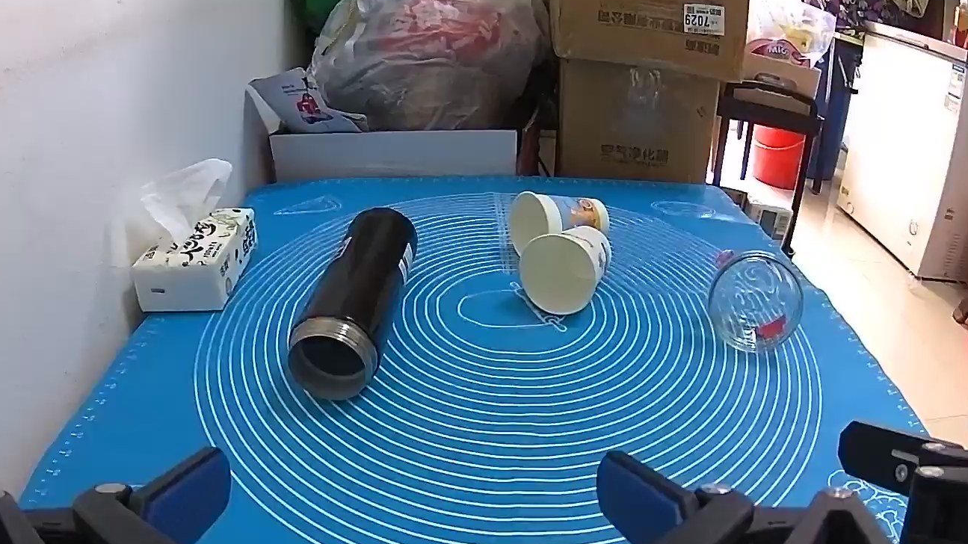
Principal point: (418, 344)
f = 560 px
xyz of the black steel flask cup relative to the camera, in centimeters, axes x right, y down, z forward. Answer: -5.0, 0.6, 36.1
